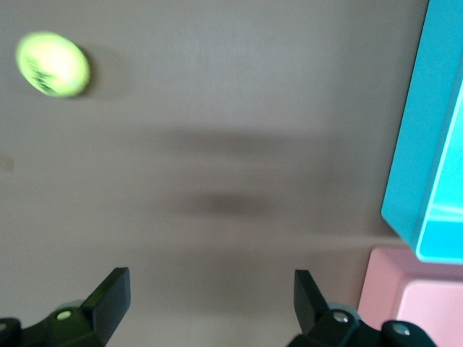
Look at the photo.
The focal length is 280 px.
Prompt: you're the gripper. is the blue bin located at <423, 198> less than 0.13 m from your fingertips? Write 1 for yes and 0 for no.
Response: 0

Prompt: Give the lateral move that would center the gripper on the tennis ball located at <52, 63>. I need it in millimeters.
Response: 193 mm left

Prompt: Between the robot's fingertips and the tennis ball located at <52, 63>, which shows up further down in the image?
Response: the robot's fingertips

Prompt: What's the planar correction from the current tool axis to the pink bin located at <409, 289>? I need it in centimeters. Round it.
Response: 23 cm right, then 10 cm down

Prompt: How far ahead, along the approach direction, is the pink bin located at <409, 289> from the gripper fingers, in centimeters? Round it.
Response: 17 cm

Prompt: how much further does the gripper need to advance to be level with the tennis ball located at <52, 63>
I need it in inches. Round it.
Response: 7 in

